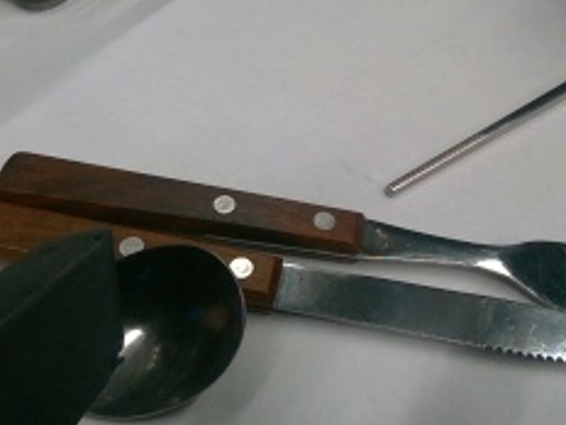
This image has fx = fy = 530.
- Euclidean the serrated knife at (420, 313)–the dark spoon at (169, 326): 61 mm
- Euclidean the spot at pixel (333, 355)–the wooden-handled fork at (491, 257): 52 mm
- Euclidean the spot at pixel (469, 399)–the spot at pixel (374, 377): 23 mm
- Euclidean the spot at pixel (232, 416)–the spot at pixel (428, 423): 44 mm
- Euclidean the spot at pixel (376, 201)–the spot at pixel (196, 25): 102 mm
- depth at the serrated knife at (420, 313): 131 mm
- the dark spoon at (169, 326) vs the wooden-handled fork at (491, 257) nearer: The dark spoon
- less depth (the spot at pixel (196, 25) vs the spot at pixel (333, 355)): The spot at pixel (333, 355)
